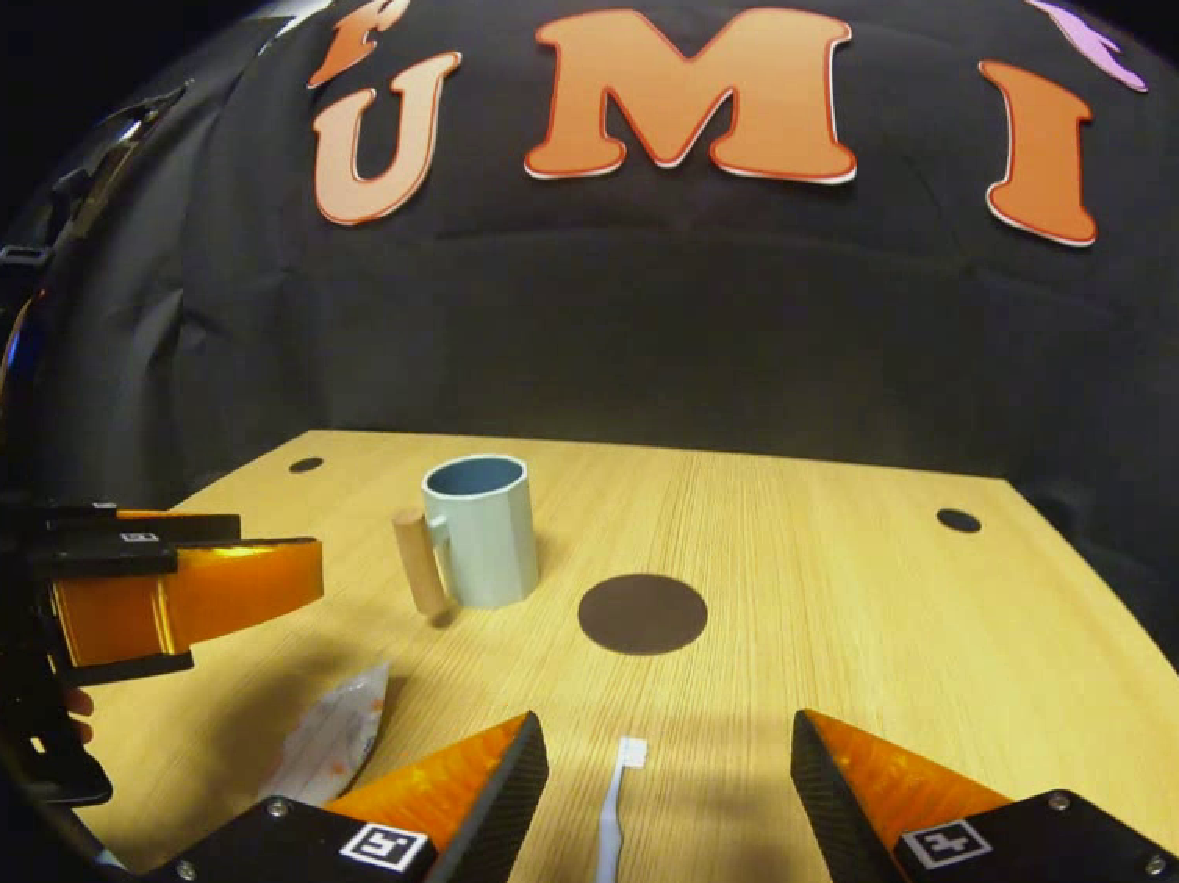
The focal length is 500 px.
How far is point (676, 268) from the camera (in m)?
0.489
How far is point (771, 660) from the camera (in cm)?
29.8
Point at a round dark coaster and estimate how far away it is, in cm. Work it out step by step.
Position in the image: (641, 613)
Edges: (577, 614), (707, 614)
Span in the image = 707 - 577 = 130 px
Real span ≈ 8.8 cm
Distance from the camera = focal length * real span / span in the image = 500 * 8.8 / 130 = 33.8 cm
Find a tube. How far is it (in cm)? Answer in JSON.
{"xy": [330, 735], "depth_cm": 19.9}
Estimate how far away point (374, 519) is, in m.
0.443
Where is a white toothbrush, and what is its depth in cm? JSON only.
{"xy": [604, 866], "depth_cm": 16.4}
